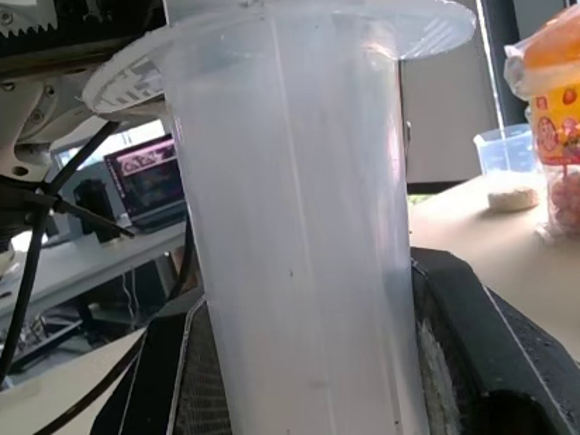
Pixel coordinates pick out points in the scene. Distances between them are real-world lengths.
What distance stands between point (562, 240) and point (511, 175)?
12.6 cm

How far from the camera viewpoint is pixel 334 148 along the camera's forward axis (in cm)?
7.5

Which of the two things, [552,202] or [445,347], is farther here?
[552,202]

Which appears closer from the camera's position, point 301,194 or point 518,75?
point 301,194

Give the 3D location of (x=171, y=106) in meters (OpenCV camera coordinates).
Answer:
(-0.017, -0.016, 0.081)

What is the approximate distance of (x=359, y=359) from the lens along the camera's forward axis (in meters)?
0.079

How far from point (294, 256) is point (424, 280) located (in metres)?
0.020

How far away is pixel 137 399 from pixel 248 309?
0.020 metres

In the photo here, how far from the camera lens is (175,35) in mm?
75

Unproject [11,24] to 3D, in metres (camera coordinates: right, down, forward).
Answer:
(-0.107, -0.074, 0.213)

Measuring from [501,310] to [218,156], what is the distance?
0.143 ft

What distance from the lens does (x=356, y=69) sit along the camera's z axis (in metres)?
0.076

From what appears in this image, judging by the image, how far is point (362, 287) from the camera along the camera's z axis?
0.078 meters

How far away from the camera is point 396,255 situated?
0.081 metres

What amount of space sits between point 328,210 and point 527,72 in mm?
507

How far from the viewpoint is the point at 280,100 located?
0.242 ft

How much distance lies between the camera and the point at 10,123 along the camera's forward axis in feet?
0.719

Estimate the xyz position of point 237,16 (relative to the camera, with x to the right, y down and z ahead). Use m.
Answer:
(-0.007, -0.025, 0.071)

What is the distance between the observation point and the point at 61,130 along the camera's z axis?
23.4cm

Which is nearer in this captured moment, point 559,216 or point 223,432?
point 223,432

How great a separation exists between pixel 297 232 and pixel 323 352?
0.057ft
